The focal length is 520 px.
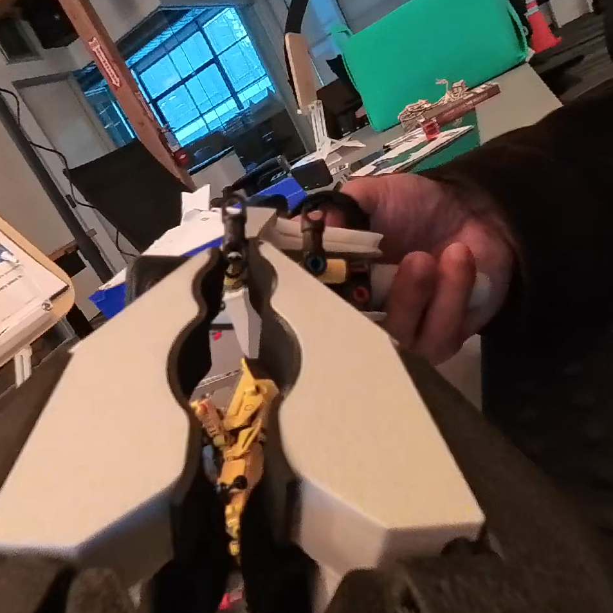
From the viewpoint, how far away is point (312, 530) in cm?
7.2

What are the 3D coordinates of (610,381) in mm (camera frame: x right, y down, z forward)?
(130, 33, 247)

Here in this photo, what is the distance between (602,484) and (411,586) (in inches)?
6.90

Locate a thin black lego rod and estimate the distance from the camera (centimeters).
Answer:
(232,227), 14.1 centimeters

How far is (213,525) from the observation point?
0.266m

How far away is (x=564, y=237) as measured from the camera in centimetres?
28.4

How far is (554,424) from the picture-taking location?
0.797 feet

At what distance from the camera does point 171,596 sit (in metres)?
0.237

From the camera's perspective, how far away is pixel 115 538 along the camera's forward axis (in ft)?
0.205

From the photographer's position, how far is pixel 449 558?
6.6 cm

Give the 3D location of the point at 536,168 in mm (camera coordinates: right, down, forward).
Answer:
(117, -72, 290)

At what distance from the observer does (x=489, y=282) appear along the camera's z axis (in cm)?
27.4
